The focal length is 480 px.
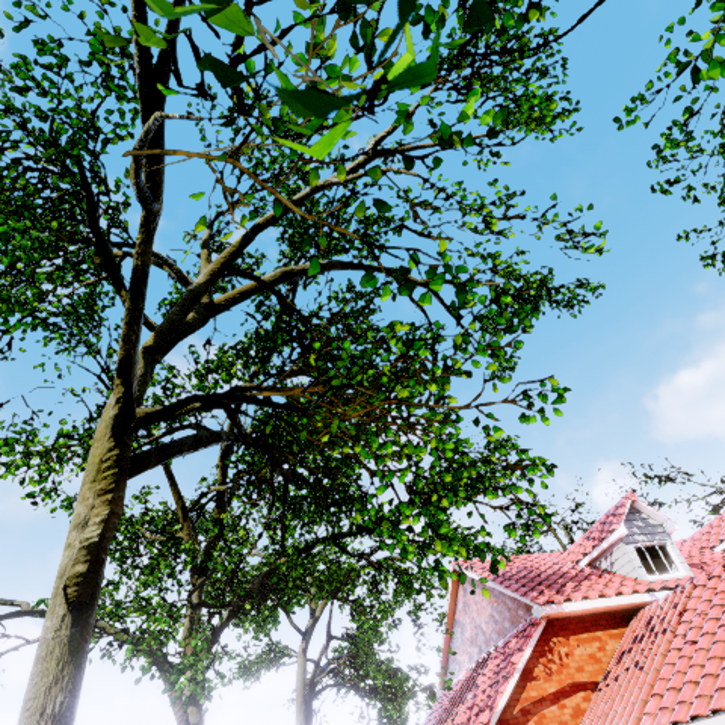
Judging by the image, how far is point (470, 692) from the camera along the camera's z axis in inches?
611

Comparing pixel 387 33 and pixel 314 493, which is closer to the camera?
pixel 387 33

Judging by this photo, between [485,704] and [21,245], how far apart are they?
47.1 feet

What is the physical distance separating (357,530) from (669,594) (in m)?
8.57

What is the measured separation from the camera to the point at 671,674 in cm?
1016

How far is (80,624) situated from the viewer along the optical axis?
17.6ft

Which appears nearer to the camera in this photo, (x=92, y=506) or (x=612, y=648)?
(x=92, y=506)

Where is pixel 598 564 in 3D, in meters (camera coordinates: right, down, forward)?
(8.26, 6.98, 17.09)

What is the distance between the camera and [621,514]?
644 inches

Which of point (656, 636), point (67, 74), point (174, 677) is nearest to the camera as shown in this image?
point (67, 74)

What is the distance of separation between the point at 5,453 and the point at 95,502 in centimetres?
471

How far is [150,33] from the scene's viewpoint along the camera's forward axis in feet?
5.79

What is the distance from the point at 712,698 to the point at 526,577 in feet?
27.2

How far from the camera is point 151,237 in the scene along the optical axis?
5332 millimetres

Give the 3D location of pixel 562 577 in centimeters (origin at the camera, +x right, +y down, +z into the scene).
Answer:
(652, 694, 1597)

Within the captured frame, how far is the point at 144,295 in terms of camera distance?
5.56 meters

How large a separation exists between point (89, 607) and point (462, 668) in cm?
1821

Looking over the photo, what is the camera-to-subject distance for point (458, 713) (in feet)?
49.8

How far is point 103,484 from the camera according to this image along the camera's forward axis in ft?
18.9

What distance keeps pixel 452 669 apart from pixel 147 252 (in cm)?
2156

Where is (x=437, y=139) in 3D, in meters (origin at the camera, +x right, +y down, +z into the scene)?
(0.57, -1.69, 3.55)

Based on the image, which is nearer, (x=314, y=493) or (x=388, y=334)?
(x=388, y=334)

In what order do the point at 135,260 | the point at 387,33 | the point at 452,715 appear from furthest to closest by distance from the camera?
the point at 452,715, the point at 135,260, the point at 387,33
